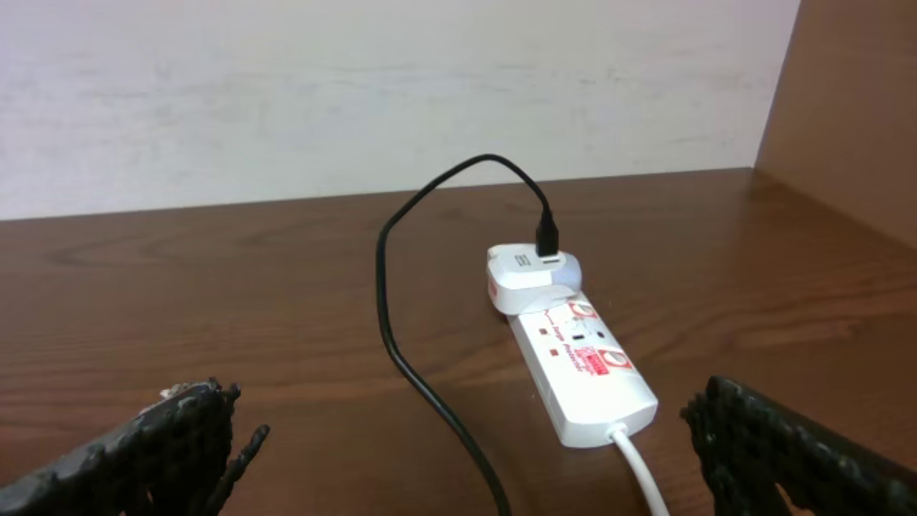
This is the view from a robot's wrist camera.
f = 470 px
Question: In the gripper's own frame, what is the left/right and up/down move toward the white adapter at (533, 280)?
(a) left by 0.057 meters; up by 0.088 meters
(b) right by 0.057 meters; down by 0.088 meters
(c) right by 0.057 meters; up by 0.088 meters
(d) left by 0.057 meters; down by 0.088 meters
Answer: b

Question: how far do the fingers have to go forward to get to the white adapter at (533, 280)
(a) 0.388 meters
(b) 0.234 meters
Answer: b

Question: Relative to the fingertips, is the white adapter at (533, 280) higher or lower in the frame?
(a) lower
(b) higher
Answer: b

